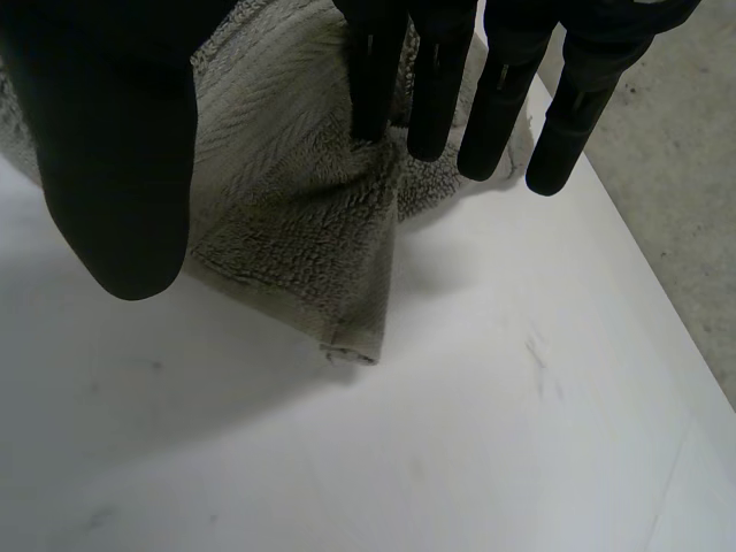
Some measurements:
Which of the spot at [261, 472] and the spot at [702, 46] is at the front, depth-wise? The spot at [261, 472]
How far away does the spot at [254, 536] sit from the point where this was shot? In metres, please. ~0.112m
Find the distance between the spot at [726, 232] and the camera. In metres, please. ~0.487m
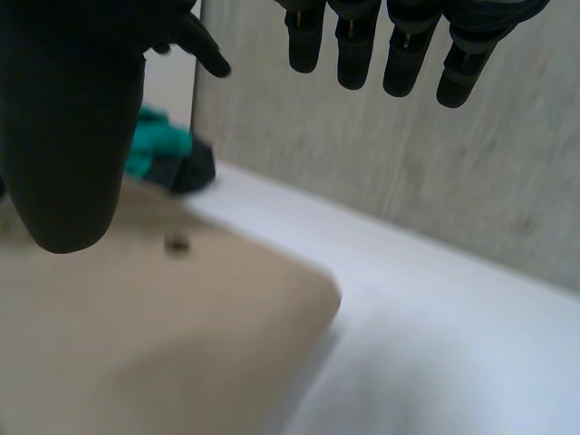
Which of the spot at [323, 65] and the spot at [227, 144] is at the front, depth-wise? The spot at [323, 65]
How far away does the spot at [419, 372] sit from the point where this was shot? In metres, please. ~0.264m
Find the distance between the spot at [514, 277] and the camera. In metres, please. ~0.495m
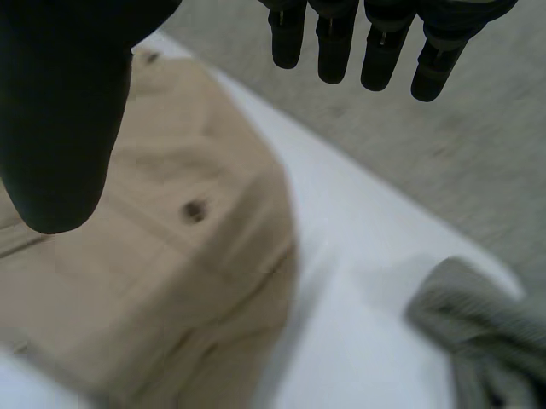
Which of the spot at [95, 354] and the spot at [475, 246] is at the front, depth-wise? The spot at [95, 354]
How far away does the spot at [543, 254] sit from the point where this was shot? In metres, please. ~0.596m
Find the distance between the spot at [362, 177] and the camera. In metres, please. ~0.633m
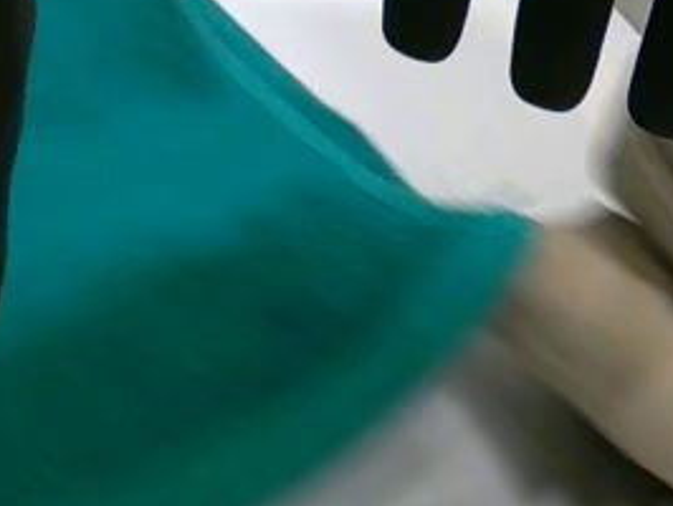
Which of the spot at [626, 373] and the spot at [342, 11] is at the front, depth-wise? The spot at [626, 373]
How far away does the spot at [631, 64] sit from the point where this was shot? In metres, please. ~0.582m
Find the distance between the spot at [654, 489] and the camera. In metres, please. ~0.243m
